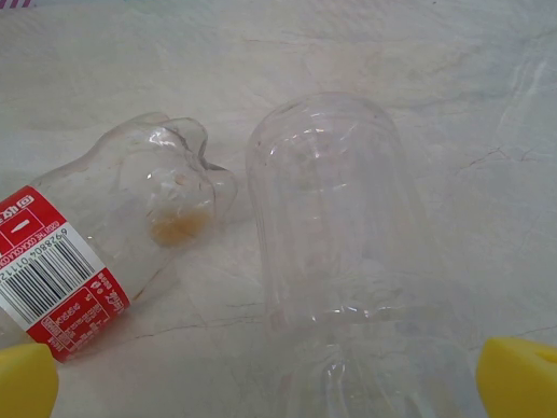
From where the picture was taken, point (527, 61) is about 299 millimeters away.
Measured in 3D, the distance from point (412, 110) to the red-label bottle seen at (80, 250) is 212 millimeters.
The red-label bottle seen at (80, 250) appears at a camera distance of 137 millimeters.
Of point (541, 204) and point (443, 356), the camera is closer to point (443, 356).
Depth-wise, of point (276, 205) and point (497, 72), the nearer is point (276, 205).
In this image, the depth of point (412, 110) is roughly 267 millimeters.
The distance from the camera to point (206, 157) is 244 millimeters.
